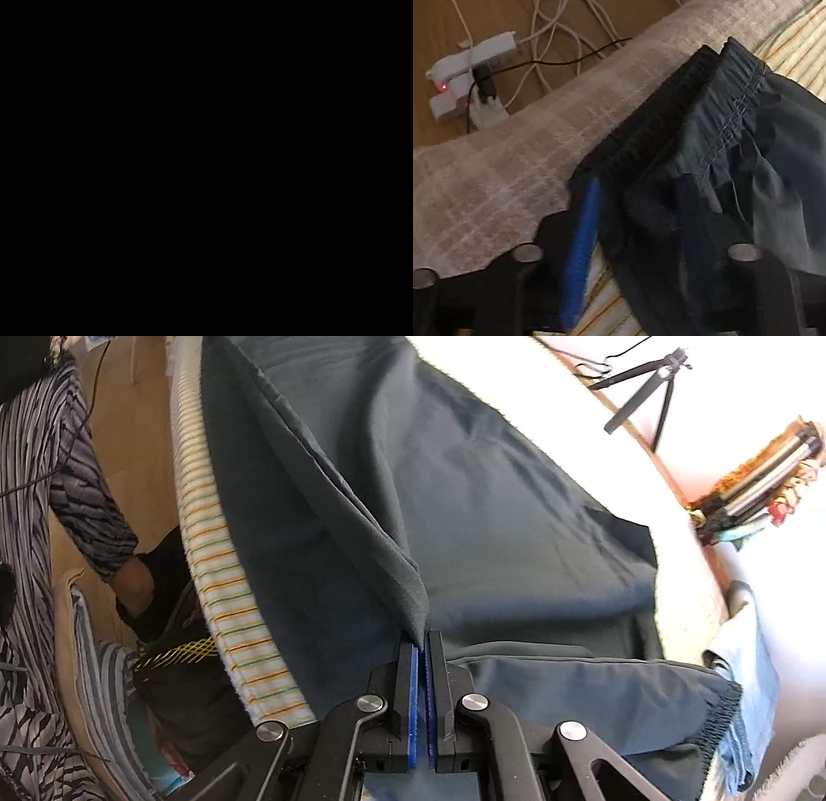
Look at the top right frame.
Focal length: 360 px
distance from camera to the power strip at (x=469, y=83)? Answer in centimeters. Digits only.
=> 44.7
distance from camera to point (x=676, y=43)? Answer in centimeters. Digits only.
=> 19.9
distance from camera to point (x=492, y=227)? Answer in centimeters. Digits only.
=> 13.9
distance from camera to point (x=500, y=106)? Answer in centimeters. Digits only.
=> 48.3
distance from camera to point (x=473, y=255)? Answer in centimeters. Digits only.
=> 13.4
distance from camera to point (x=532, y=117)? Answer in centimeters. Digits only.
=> 16.7
